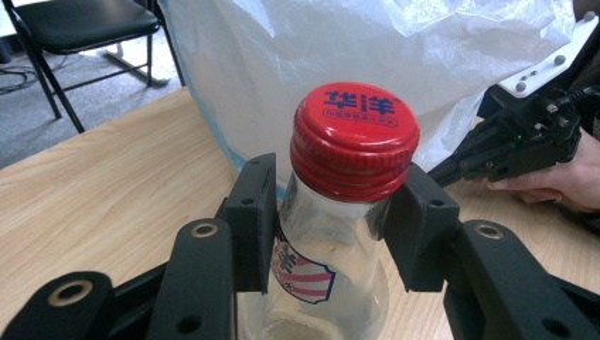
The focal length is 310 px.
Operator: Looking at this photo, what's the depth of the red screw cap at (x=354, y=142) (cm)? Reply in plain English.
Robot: The red screw cap at (x=354, y=142) lies at roughly 6.4 centimetres from the camera.
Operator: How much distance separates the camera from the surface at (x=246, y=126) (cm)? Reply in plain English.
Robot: From where the picture was taken, the surface at (x=246, y=126) is about 20.0 centimetres away.
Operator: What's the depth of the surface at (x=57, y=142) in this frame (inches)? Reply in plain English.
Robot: The distance from the camera to the surface at (x=57, y=142) is 47.1 inches.
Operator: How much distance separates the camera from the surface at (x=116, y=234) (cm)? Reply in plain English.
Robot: The surface at (x=116, y=234) is at a depth of 27.2 centimetres.
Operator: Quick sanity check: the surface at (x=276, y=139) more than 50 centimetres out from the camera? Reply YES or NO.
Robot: NO.
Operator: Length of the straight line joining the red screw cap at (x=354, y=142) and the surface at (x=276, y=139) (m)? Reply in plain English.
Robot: The red screw cap at (x=354, y=142) and the surface at (x=276, y=139) are 0.125 metres apart.
